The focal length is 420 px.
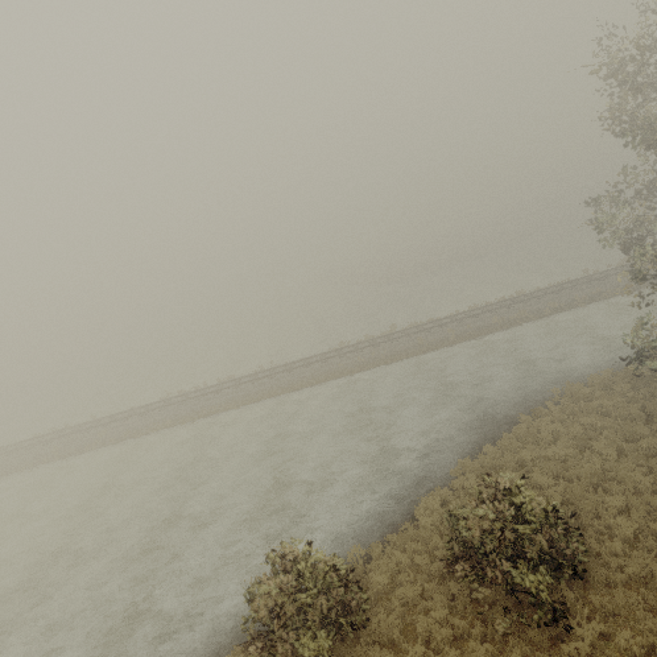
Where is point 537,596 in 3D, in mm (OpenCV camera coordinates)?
(5324, 6809, 11154)

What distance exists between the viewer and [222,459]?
2414 centimetres

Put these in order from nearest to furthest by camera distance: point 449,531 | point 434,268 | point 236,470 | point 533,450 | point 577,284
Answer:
point 449,531
point 533,450
point 236,470
point 577,284
point 434,268

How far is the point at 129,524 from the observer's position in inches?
800

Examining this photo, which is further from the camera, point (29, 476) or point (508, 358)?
point (29, 476)

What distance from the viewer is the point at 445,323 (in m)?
34.1

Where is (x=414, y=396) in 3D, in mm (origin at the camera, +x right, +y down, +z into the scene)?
(5079, 3958, 25048)

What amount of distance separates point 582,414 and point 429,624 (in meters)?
11.4

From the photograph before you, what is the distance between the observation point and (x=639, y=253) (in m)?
15.9

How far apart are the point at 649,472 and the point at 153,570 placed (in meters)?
18.1

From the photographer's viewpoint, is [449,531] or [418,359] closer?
[449,531]

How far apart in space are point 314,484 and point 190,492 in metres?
6.80

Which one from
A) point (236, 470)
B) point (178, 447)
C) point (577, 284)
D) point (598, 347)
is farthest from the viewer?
point (577, 284)

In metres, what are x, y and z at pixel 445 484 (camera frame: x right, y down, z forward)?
(4.49, 5.98, 16.59)

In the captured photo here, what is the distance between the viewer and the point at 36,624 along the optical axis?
15720 millimetres

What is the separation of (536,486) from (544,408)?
587 centimetres

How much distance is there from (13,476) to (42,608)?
56.8 ft

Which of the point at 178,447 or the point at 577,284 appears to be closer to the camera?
the point at 178,447

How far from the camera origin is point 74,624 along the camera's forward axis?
15.2 m

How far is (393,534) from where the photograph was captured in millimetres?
14558

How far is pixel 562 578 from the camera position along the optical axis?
10857 mm

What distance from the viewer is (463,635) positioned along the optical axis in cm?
1089
